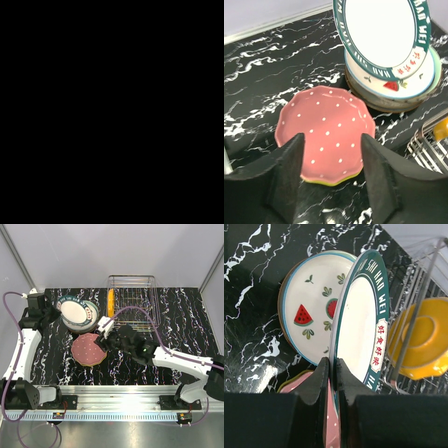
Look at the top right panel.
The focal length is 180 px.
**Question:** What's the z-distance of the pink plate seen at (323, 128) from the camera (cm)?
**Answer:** 37.4 centimeters

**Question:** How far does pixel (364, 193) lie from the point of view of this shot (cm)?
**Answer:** 35.1 centimeters

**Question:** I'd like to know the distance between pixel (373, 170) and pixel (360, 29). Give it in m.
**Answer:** 0.269 meters

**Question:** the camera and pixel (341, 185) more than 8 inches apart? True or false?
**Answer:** true

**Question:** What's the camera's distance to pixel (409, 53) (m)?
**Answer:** 0.331 meters

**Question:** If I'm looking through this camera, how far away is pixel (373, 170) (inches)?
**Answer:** 4.1 inches

